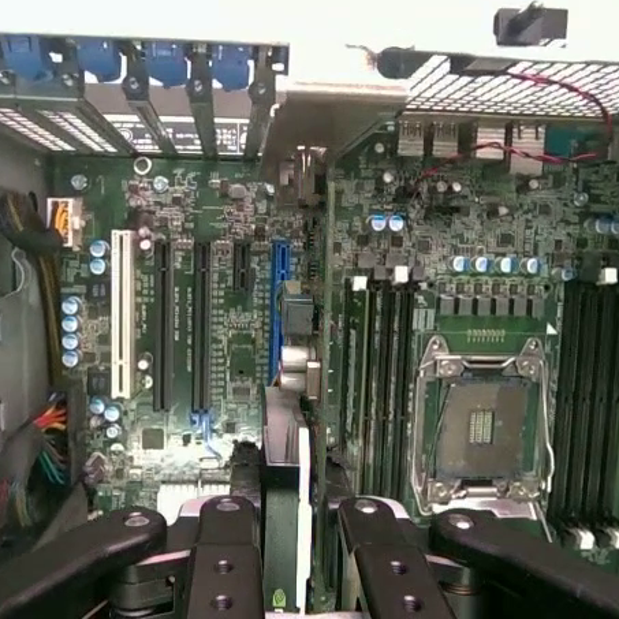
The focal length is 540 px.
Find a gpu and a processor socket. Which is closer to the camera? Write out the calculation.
Gpu: pixel (290, 470), depth ≈ 12.9 cm
Processor socket: pixel (481, 429), depth ≈ 30.0 cm
Depths: 12.9 < 30.0
Answer: gpu
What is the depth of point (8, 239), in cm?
21.7
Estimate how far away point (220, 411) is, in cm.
29.1
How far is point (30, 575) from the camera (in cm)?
8.1
